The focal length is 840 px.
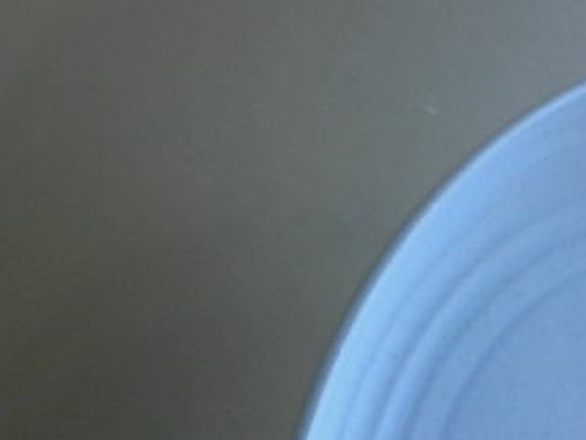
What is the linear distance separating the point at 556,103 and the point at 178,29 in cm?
9.6

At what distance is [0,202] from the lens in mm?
201

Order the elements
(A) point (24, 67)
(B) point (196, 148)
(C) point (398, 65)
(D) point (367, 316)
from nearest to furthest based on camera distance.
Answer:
(D) point (367, 316) < (A) point (24, 67) < (B) point (196, 148) < (C) point (398, 65)

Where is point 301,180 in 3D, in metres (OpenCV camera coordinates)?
(0.002, -0.011, 0.235)

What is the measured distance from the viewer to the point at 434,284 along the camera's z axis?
187 mm

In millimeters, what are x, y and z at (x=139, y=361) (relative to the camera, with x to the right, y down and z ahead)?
(-40, 37, 218)

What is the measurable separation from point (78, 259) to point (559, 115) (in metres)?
0.119

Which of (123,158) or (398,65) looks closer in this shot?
(123,158)

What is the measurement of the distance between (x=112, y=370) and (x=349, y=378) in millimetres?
69

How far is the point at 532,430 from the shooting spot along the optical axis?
0.669 feet

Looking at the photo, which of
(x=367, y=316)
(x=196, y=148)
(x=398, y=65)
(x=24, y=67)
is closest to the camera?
(x=367, y=316)

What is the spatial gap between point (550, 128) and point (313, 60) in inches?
2.90

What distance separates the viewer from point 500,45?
0.261 m

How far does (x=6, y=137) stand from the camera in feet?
0.657

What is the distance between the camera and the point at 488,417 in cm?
20.0

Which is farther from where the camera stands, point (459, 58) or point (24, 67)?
point (459, 58)

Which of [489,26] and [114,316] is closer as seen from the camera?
[114,316]

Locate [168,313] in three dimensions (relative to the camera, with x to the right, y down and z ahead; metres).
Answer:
(-0.033, 0.025, 0.220)

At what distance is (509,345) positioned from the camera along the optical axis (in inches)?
7.92

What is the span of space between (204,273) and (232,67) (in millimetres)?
56

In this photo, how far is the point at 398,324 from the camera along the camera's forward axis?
184 millimetres

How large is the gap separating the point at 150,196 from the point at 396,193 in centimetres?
7.4

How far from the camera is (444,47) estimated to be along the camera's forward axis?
253mm
